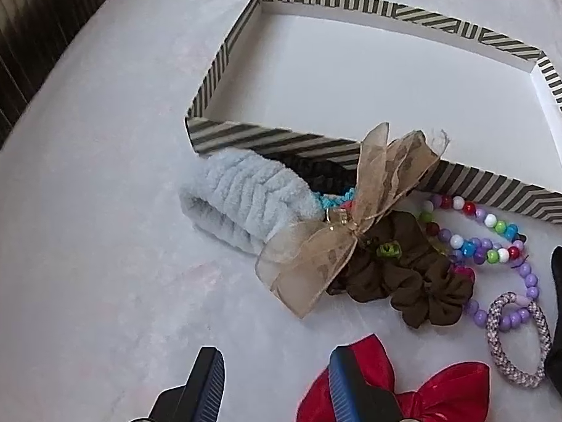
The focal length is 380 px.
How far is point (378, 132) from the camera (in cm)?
18.6
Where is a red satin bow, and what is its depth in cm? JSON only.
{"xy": [432, 405], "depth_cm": 17.4}
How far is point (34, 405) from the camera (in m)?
0.189
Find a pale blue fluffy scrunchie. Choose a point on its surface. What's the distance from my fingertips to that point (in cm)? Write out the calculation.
Where the fingertips would meet: pixel (277, 358), depth ≈ 13.1 cm
Pale blue fluffy scrunchie: pixel (247, 204), depth ≈ 20.9 cm
Forward = object depth - fingertip depth = 20.9 - 13.1 = 7.8 cm
Right of the fingertips ≈ -1.7 cm
Down from the fingertips ≈ -6.5 cm
Straight-line distance = sqrt(forward^2 + right^2 + down^2) = sqrt(7.8^2 + (-1.7)^2 + (-6.5)^2) = 10.3 cm
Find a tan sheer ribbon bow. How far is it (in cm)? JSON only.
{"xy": [352, 229], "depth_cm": 19.2}
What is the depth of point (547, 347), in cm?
19.8
